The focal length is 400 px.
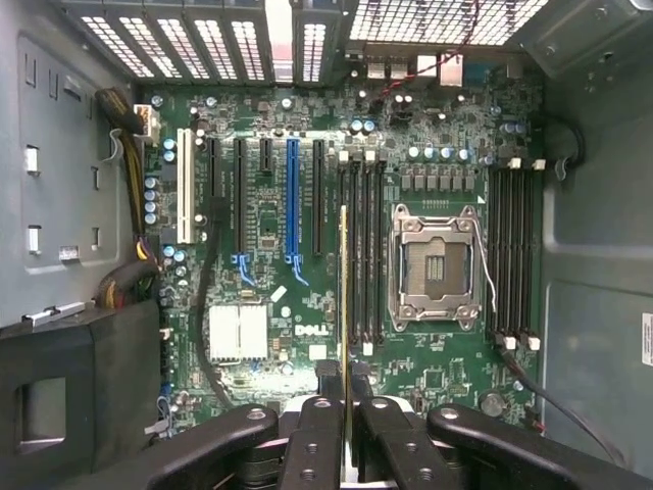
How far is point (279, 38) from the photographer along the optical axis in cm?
24.2

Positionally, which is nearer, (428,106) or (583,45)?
(583,45)

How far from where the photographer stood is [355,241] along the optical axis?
0.32 meters

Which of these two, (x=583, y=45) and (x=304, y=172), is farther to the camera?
(x=304, y=172)

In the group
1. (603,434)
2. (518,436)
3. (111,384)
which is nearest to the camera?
(518,436)

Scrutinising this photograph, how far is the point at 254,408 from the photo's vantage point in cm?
10.3

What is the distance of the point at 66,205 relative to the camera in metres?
0.22

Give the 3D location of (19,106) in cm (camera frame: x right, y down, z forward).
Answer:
(-14.1, -6.6, 18.4)

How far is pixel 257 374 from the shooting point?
32.2cm

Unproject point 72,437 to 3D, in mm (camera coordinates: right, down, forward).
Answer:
(-123, 91, 194)

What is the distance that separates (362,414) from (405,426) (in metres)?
0.01

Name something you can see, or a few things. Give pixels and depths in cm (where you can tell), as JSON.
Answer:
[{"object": "empty processor socket", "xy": [438, 268], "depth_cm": 32.7}, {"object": "ram", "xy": [345, 297]}]

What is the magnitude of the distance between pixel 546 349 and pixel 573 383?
3.6 centimetres

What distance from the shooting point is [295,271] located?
1.013 ft

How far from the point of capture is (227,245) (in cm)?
31.8

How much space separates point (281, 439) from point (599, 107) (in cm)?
30.0

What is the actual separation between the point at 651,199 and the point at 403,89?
0.19m

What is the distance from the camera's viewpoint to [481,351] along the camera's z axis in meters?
0.33
